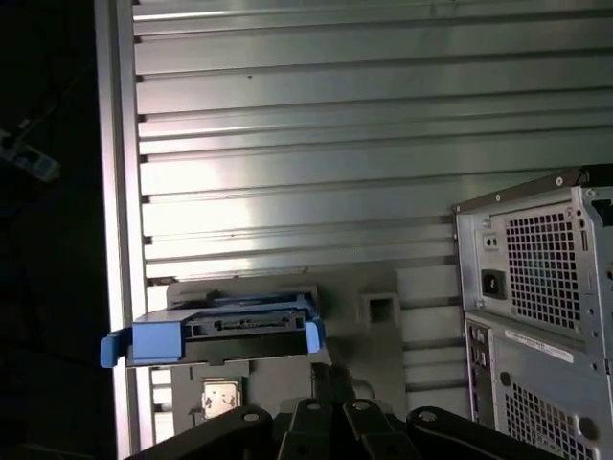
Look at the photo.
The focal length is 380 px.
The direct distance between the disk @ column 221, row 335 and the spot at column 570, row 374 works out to twenty centimetres.
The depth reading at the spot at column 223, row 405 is thirty-four centimetres.
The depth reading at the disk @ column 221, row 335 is twenty-one centimetres.
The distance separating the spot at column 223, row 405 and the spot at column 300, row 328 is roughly eighteen centimetres.
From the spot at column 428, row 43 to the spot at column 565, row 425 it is thirty-four centimetres.
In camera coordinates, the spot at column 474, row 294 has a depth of thirty-five centimetres.
